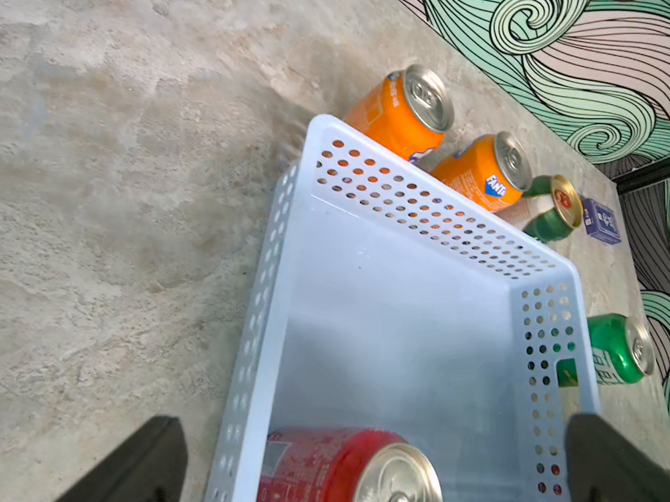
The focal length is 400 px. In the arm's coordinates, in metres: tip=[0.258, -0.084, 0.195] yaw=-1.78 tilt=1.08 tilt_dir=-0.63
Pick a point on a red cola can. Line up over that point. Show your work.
Red cola can: at (347, 485)
Where the gripper would land: (173, 430)
Offset right in the picture ≈ 0.050 m
Offset up in the picture ≈ -0.020 m
Picture right, in the arm's axes = (cos(yaw), sin(yaw)) = (cos(-1.78), sin(-1.78)) = (-0.208, -0.978)
Picture up, in the arm's axes = (-sin(yaw), cos(yaw)) = (0.978, -0.208)
Move = offset right × picture right + offset up × picture up = 0.050 × (-0.208, -0.978) + (-0.020) × (0.978, -0.208) = (-0.030, -0.045) m
New position = tip + move = (0.258, -0.084) + (-0.030, -0.045) = (0.228, -0.129) m
Distance to move = √((-0.030)² + (-0.045)²) = 0.054 m
Lined up before moving (within 0.02 m)? 0.054 ≥ 0.02, so no
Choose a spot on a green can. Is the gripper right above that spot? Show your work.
Green can: at (544, 213)
Where the gripper would land: (173, 430)
Offset right in the picture ≈ 0.276 m
Offset up in the picture ≈ 0.172 m
Picture right, in the arm's axes = (cos(yaw), sin(yaw)) = (cos(-1.78), sin(-1.78)) = (-0.208, -0.978)
Picture up, in the arm's axes = (-sin(yaw), cos(yaw)) = (0.978, -0.208)
Move = offset right × picture right + offset up × picture up = 0.276 × (-0.208, -0.978) + 0.172 × (0.978, -0.208) = (0.111, -0.306) m
New position = tip + move = (0.258, -0.084) + (0.111, -0.306) = (0.369, -0.390) m
Distance to move = √(0.111² + (-0.306)²) = 0.326 m
Lined up (within 0.02 m)? 0.326 ≥ 0.02, so no
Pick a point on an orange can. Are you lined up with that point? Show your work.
Orange can: at (402, 115)
Where the gripper would land: (173, 430)
Offset right in the picture ≈ 0.091 m
Offset up in the picture ≈ 0.190 m
Picture right, in the arm's axes = (cos(yaw), sin(yaw)) = (cos(-1.78), sin(-1.78)) = (-0.208, -0.978)
Picture up, in the arm's axes = (-sin(yaw), cos(yaw)) = (0.978, -0.208)
Move = offset right × picture right + offset up × picture up = 0.091 × (-0.208, -0.978) + 0.190 × (0.978, -0.208) = (0.167, -0.129) m
New position = tip + move = (0.258, -0.084) + (0.167, -0.129) = (0.425, -0.213) m
Distance to move = √(0.167² + (-0.129)²) = 0.211 m
Lined up (within 0.02 m)? 0.211 ≥ 0.02, so no
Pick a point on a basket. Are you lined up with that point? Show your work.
Basket: at (414, 309)
Where the gripper would land: (173, 430)
Offset right in the picture ≈ 0.191 m
Offset up in the picture ≈ 0.092 m
Picture right, in the arm's axes = (cos(yaw), sin(yaw)) = (cos(-1.78), sin(-1.78)) = (-0.208, -0.978)
Picture up, in the arm's axes = (-sin(yaw), cos(yaw)) = (0.978, -0.208)
Move = offset right × picture right + offset up × picture up = 0.191 × (-0.208, -0.978) + 0.092 × (0.978, -0.208) = (0.050, -0.206) m
New position = tip + move = (0.258, -0.084) + (0.050, -0.206) = (0.308, -0.290) m
Distance to move = √(0.050² + (-0.206)²) = 0.212 m
Lined up (within 0.02 m)? 0.212 ≥ 0.02, so no
